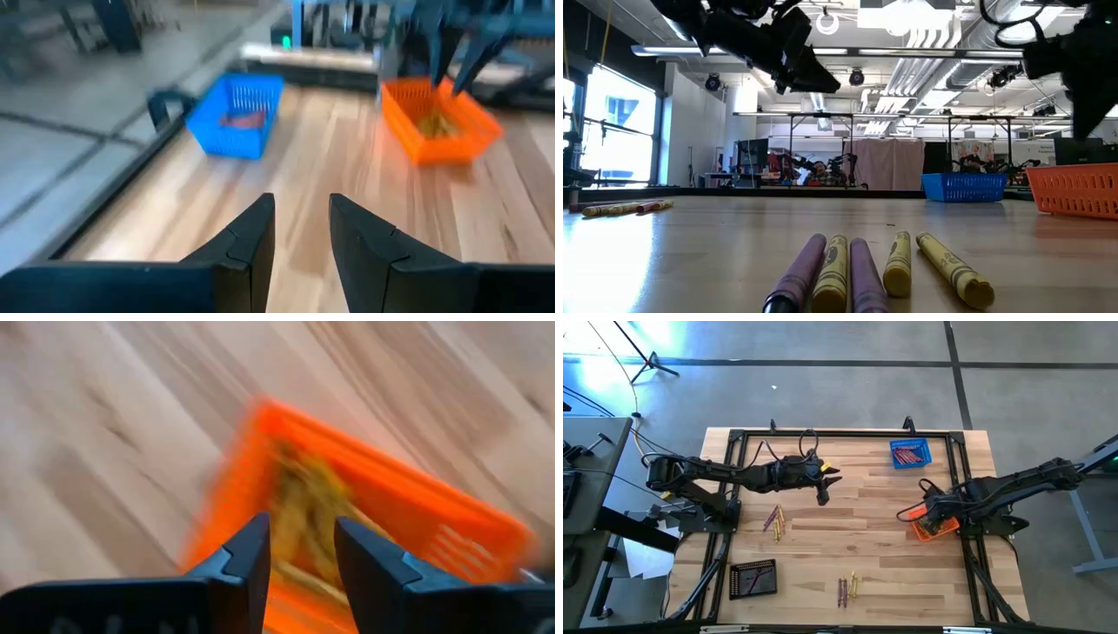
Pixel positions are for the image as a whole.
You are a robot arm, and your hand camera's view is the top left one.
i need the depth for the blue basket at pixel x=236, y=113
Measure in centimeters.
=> approx. 50.5 cm
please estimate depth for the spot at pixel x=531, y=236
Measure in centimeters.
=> approx. 30.2 cm
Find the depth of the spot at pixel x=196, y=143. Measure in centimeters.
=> approx. 44.7 cm
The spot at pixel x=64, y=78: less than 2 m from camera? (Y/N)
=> N
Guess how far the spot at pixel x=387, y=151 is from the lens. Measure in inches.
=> approx. 16.4 in
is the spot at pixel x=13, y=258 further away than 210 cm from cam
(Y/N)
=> N
